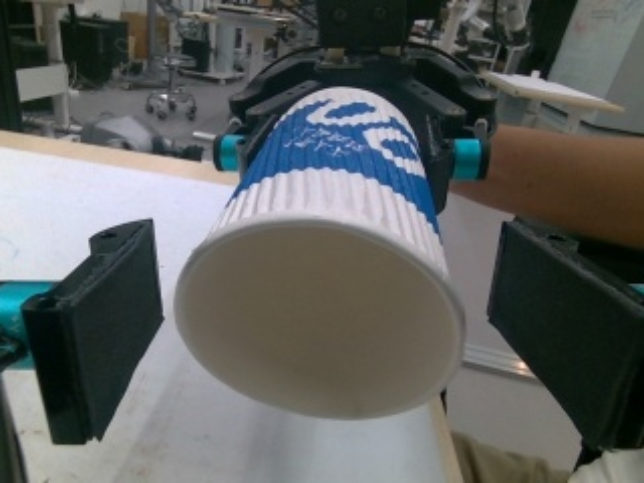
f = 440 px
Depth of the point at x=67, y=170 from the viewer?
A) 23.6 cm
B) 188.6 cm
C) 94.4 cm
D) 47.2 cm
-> D
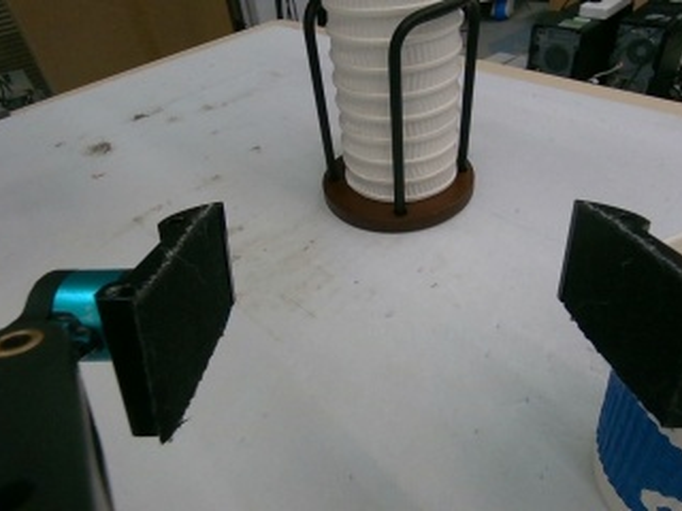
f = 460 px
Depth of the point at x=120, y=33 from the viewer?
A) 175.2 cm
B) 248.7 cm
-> A
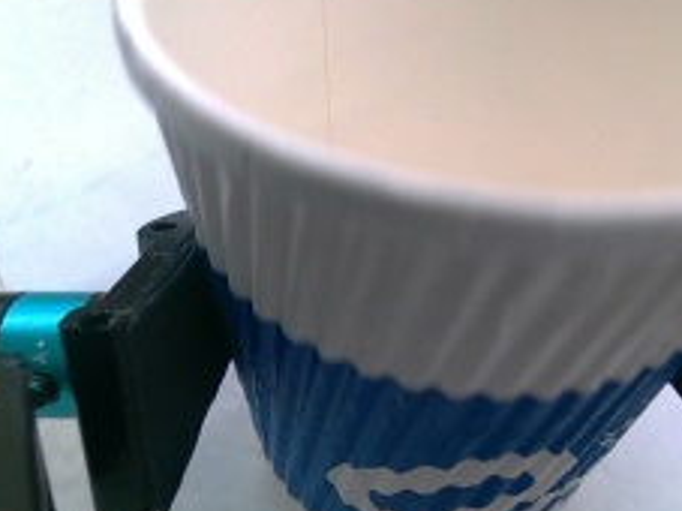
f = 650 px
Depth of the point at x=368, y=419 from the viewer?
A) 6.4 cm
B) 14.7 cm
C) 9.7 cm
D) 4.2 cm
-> A
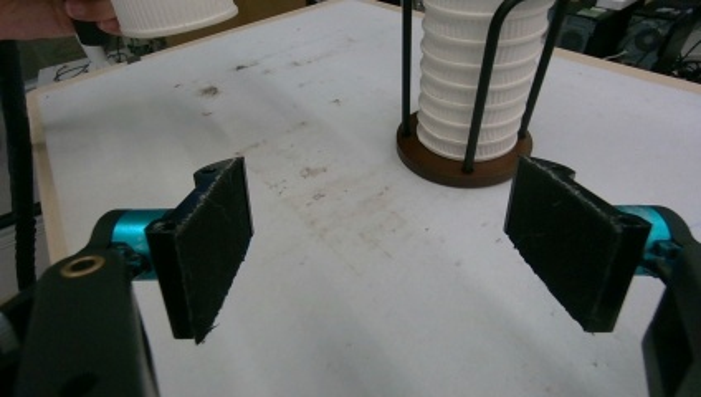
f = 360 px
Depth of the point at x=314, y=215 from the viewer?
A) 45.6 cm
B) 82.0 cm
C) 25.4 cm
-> C
